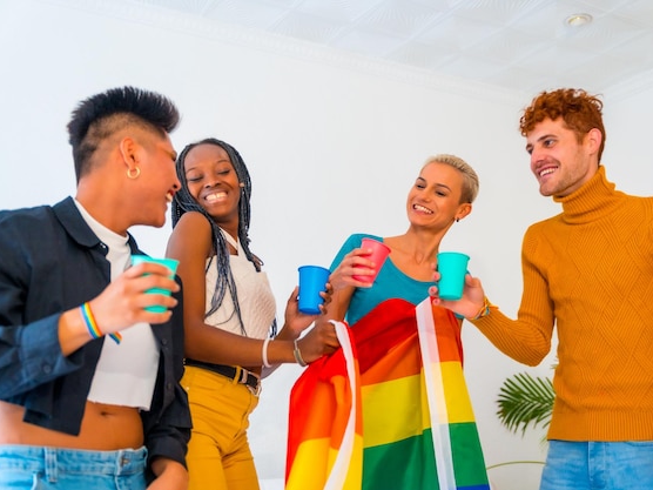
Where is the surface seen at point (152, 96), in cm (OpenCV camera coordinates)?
(-42, -35, 175)

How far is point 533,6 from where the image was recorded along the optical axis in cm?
432

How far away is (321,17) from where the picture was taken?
4.42 metres

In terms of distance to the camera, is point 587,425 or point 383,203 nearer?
point 587,425

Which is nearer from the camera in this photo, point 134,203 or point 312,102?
point 134,203

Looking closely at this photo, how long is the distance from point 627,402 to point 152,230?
283 centimetres

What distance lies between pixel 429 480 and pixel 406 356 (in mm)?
363

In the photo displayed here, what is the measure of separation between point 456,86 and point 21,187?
3.09 meters

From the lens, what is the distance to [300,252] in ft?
14.8

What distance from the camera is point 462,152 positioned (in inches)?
210

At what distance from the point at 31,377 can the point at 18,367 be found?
0.03m

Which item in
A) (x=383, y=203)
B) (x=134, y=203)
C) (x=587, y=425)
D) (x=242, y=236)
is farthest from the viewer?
(x=383, y=203)

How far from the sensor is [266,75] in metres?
4.59

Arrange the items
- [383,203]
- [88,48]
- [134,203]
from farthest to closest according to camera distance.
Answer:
[383,203] > [88,48] > [134,203]

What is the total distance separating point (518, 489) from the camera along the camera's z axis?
505 centimetres

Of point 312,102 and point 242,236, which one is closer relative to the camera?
point 242,236

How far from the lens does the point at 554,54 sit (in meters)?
4.97

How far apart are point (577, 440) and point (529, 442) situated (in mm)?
3370

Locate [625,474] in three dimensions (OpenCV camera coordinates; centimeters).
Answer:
(78, 59, 187)

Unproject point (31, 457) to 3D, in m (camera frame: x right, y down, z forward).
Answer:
(-0.54, 0.39, 1.34)

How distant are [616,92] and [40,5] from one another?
3987 mm

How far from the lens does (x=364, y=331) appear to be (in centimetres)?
221

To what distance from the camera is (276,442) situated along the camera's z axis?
4.23 metres
